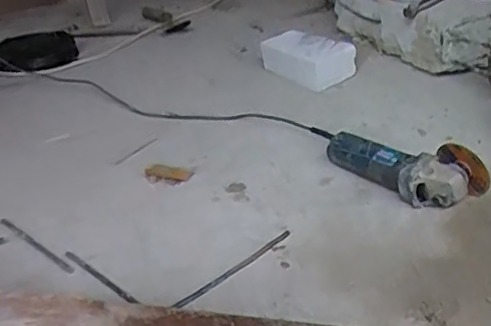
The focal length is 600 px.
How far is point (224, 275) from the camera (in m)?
0.852
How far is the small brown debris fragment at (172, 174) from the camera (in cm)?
108.8
